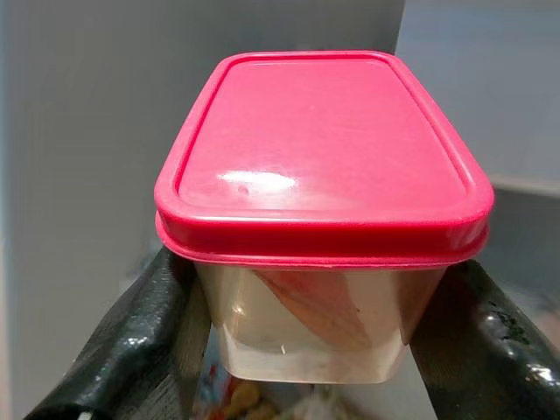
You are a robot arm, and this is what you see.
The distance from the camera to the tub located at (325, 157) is 7.3 centimetres.
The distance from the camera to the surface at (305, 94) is 9.5 centimetres.
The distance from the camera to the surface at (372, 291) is 7.0 centimetres.
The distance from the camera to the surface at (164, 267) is 6.6 centimetres.
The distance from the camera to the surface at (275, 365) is 9.3 centimetres.
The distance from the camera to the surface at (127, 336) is 5.6 centimetres.
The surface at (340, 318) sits 7.7 centimetres from the camera.
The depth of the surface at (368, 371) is 8.9 centimetres.
